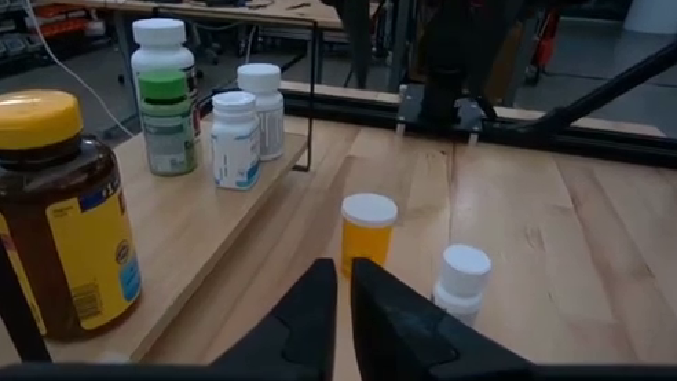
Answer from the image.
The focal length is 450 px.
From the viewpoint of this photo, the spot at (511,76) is 229 centimetres away.
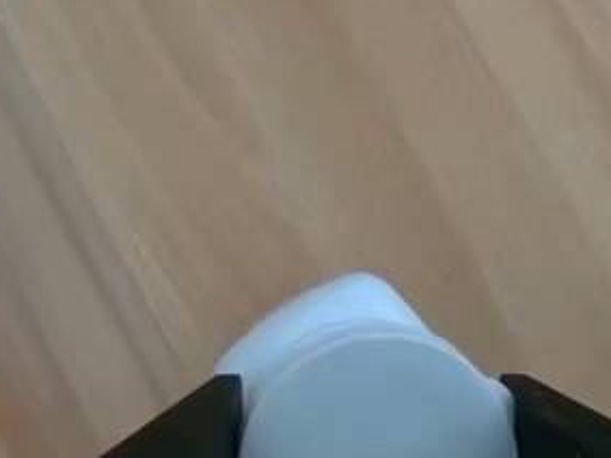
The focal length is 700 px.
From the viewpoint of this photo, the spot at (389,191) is 18 centimetres away.
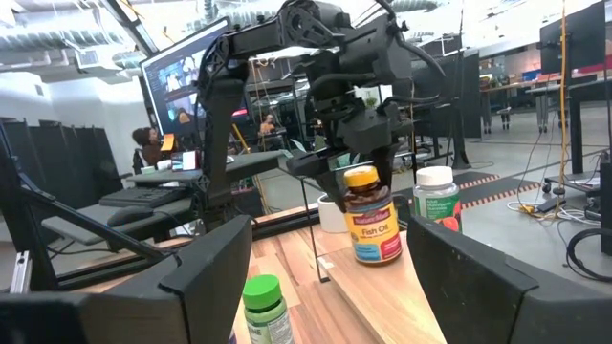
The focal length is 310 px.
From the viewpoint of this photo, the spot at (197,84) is 58 centimetres away.
